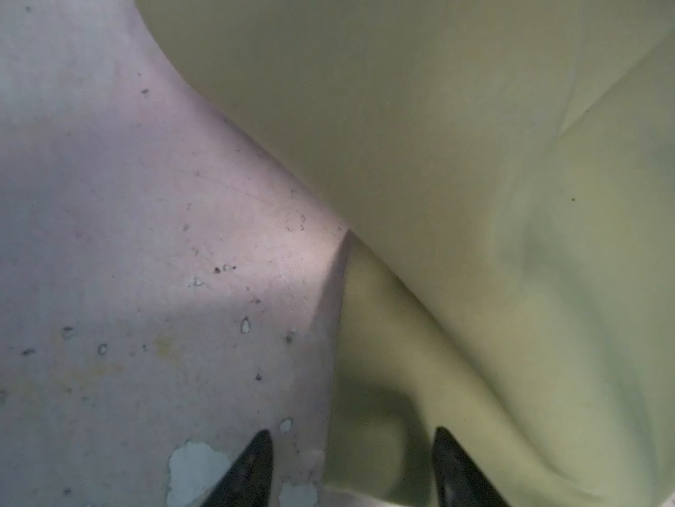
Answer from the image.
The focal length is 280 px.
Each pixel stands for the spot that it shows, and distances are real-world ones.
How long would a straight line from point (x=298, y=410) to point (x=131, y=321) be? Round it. Close to 6 cm.
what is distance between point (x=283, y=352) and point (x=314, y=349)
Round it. ~1 cm
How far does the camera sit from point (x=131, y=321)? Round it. The depth is 9 cm.
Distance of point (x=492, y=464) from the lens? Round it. That's 9 cm.
